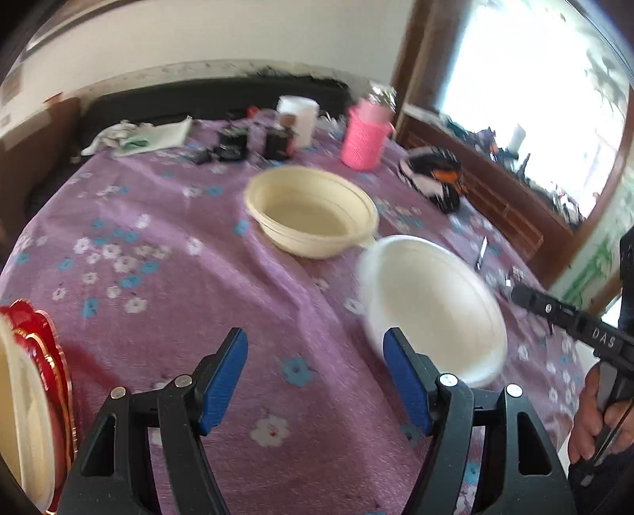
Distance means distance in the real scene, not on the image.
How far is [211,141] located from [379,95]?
36.3cm

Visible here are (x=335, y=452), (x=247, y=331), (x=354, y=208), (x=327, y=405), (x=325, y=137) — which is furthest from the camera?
(x=325, y=137)

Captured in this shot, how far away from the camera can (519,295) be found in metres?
0.150

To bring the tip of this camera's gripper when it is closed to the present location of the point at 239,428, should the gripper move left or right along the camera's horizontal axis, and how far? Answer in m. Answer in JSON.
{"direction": "left", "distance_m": 0.051}

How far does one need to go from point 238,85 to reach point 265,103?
8.25 inches

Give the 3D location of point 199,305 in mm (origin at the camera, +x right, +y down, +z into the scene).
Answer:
(-100, 33, 191)

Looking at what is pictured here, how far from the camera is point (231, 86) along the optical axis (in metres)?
1.069

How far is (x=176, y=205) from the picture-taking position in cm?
27.6

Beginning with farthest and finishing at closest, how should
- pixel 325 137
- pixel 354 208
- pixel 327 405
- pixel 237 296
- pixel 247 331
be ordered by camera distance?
pixel 325 137
pixel 354 208
pixel 237 296
pixel 247 331
pixel 327 405

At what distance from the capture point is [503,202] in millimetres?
787

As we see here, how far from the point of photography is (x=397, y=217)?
0.361 metres

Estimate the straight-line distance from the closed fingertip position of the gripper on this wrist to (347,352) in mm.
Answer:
69

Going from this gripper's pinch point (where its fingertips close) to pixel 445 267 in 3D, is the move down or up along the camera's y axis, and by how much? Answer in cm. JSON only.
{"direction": "up", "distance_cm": 3.5}

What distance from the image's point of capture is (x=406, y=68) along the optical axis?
1.173 m

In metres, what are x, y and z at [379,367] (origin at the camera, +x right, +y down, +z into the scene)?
(0.053, 0.083, 0.186)

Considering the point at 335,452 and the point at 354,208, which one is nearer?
the point at 335,452

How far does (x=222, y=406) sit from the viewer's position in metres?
0.075

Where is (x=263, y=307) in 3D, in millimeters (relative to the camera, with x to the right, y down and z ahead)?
(-45, 35, 204)

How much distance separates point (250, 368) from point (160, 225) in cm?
19.5

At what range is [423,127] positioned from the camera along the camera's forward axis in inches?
44.43

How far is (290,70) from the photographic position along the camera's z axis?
1253 mm

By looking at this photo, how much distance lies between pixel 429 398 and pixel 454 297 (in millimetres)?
122

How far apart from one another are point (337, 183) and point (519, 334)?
0.331m

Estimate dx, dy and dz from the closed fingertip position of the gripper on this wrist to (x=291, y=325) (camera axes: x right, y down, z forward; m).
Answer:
(-0.020, 0.013, 0.066)

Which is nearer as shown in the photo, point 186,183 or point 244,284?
point 244,284

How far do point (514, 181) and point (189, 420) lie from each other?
115.8cm
